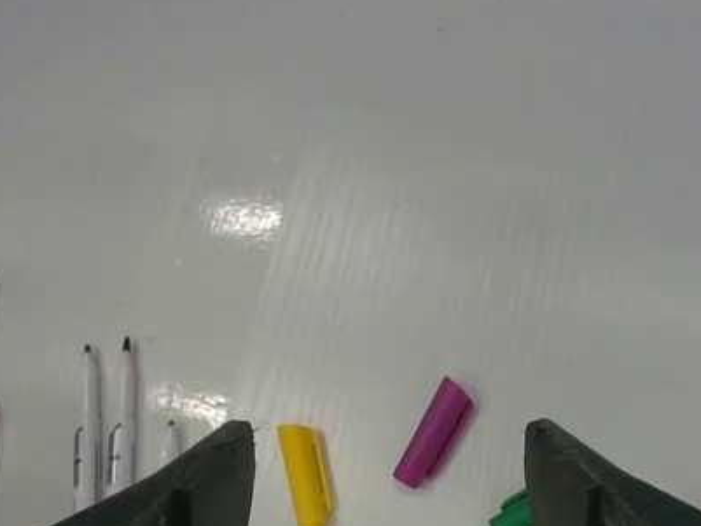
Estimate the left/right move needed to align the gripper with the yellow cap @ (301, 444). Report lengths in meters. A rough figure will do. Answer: 0.03 meters to the left
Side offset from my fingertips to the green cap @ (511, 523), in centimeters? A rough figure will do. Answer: 4 centimeters to the right
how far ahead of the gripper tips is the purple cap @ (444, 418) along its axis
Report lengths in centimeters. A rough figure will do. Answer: roughly 6 centimeters
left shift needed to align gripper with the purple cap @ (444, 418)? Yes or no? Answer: no
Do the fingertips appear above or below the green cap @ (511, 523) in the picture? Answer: above
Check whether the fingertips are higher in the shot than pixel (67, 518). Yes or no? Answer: yes
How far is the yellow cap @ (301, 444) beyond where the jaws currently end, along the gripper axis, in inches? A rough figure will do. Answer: roughly 2 inches
